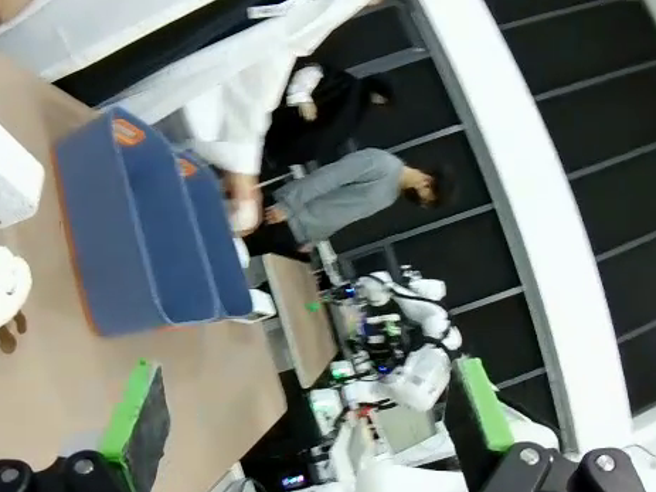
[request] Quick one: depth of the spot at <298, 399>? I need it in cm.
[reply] It's about 217 cm away.
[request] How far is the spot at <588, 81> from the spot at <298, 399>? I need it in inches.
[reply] I'd say 138 in.
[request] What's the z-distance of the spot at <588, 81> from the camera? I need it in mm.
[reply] Looks like 3820 mm.
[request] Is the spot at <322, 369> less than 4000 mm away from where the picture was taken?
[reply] yes
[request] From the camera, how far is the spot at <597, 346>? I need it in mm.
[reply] About 3626 mm from the camera.
